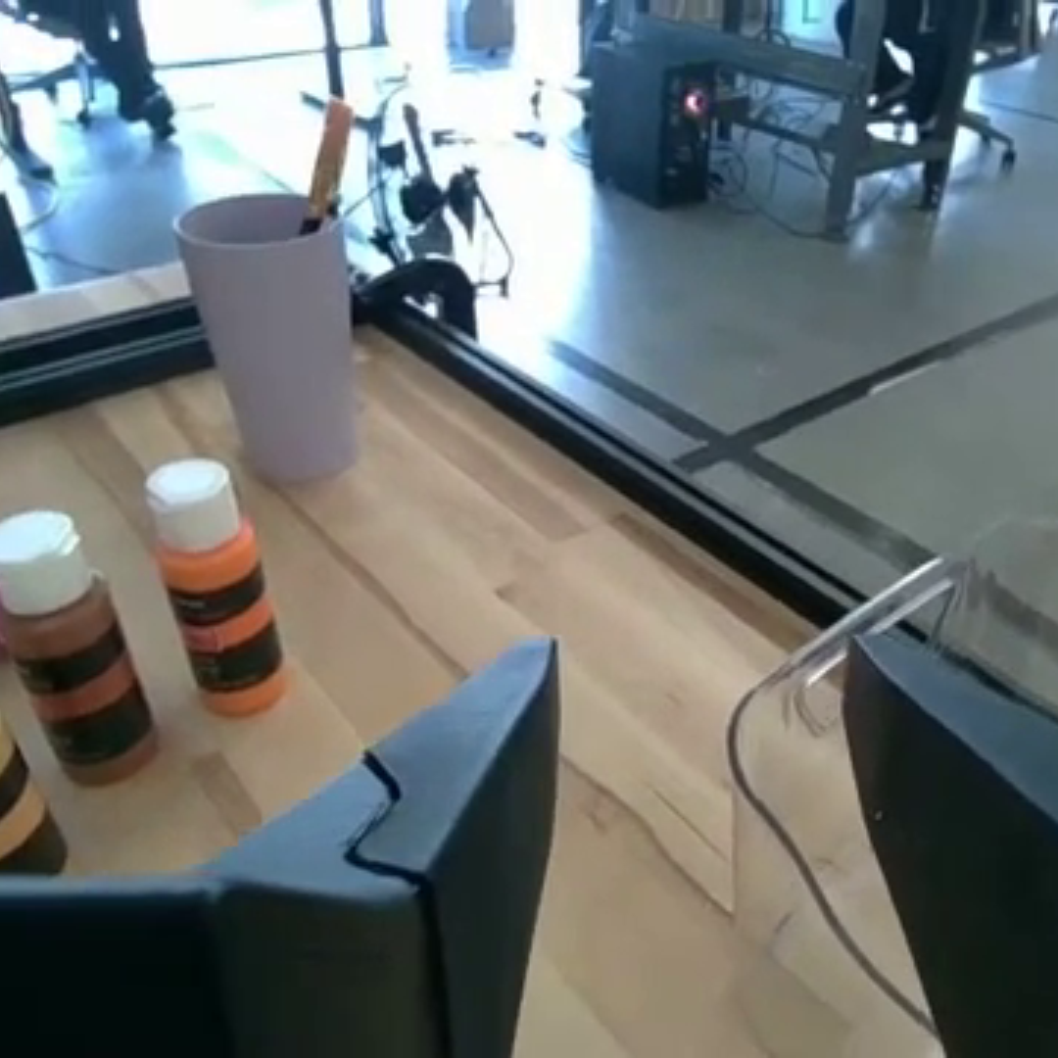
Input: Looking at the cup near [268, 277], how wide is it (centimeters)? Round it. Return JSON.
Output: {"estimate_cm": 7}
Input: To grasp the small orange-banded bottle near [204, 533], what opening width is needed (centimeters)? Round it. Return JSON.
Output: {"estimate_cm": 3}
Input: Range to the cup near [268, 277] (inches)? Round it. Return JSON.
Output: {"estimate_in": 17}
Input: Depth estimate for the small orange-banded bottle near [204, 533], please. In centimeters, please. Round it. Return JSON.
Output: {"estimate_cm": 33}
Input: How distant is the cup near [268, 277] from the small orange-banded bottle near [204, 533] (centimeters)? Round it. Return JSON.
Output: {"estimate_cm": 16}
